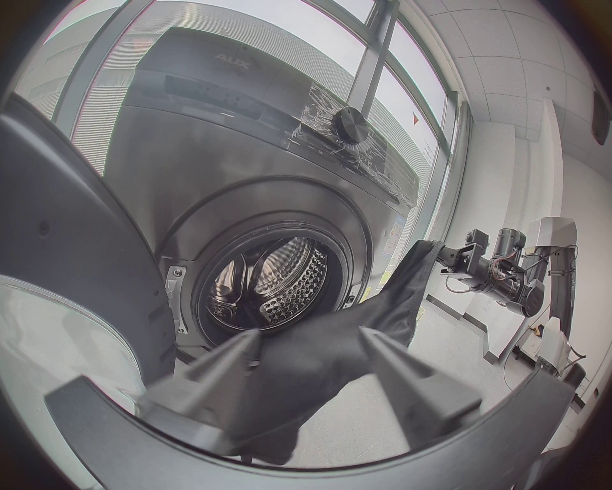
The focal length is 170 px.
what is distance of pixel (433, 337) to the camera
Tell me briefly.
Looks like 1.111 m.
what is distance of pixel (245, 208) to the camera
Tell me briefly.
Looks like 0.206 m.
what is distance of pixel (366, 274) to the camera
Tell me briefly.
Looks like 0.400 m.
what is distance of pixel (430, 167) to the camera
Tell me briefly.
Looks like 1.528 m.
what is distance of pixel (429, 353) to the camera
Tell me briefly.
Looks like 0.894 m.
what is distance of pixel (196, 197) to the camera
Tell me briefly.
Looks like 0.167 m.
